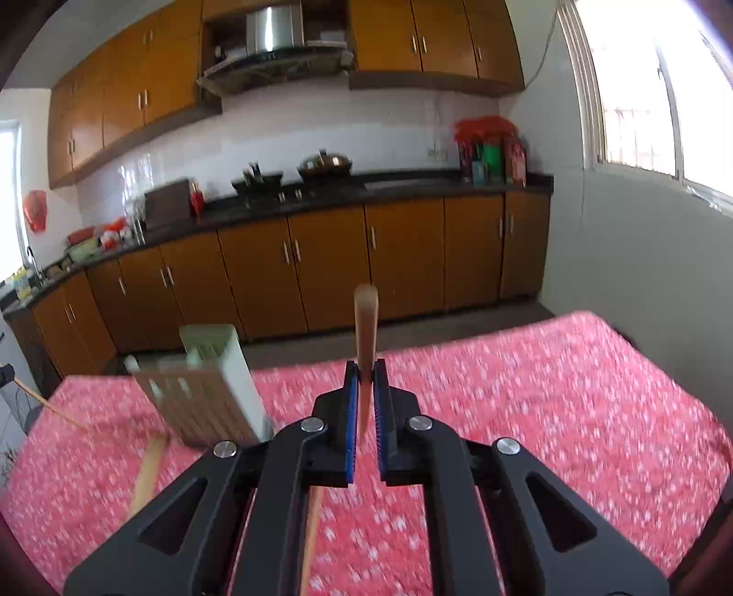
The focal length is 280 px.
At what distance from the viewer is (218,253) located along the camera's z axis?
1268mm

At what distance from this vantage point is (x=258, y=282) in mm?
1369

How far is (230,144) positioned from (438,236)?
1444 mm

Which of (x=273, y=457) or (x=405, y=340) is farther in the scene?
(x=405, y=340)

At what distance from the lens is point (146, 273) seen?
1.235 meters

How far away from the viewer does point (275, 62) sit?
103.7 cm

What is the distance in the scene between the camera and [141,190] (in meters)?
1.500

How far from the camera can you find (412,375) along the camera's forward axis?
38.3 centimetres

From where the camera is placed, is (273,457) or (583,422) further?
(583,422)

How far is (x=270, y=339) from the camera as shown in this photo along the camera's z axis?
5.178ft

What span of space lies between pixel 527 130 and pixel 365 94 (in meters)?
1.089

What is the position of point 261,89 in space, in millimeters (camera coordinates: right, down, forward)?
(-674, -1356, 1376)

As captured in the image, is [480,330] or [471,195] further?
[480,330]

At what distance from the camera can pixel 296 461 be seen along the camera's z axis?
0.200 feet

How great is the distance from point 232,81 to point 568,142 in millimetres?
1928

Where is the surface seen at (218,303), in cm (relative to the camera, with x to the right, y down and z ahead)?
(-79.4, 2.8, 138.1)

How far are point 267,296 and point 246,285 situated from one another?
0.127m

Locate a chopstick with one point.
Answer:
(365, 326)
